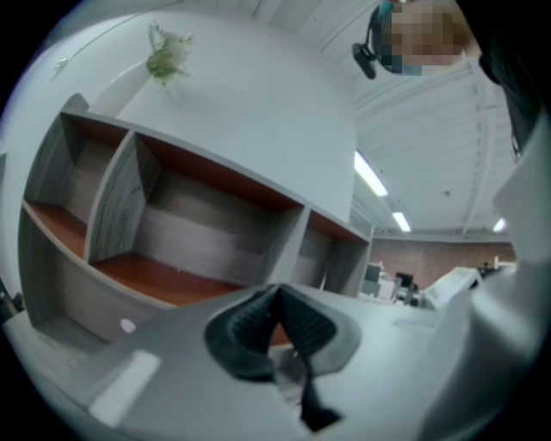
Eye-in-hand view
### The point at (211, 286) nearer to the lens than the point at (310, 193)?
yes

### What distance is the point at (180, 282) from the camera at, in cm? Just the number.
19.1

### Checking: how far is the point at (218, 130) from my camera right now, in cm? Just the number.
28.1

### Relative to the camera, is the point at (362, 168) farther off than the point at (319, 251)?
yes

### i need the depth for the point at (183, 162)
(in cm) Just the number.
18.5

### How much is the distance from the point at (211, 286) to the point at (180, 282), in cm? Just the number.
6.1

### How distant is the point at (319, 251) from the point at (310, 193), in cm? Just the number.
19.2

